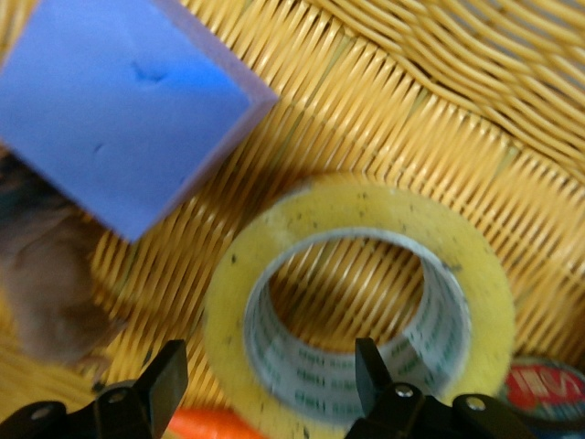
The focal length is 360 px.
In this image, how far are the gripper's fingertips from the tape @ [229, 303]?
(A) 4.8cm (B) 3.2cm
(A)
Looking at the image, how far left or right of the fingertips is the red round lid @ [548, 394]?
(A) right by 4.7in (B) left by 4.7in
(A)
